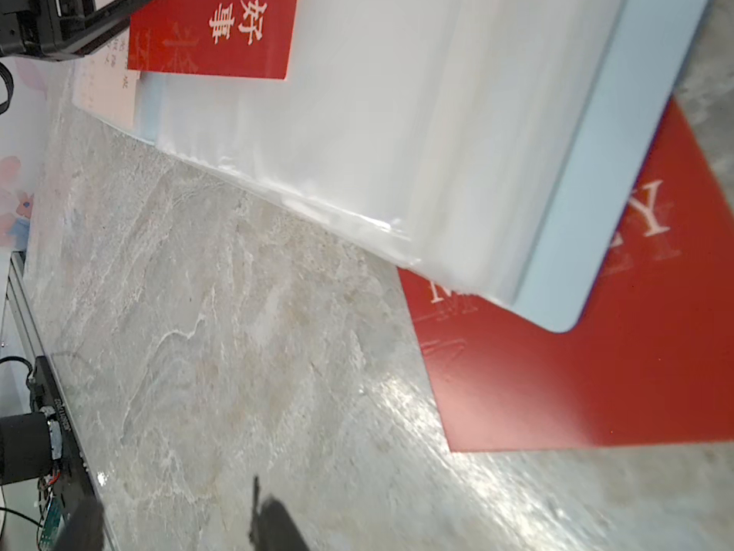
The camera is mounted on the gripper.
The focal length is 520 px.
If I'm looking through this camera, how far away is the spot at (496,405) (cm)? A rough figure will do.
20 cm
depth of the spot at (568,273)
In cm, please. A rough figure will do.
18 cm
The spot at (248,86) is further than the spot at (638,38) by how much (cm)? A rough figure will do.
8 cm
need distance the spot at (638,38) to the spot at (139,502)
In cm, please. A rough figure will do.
39 cm
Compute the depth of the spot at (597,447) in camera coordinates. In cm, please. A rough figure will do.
18 cm
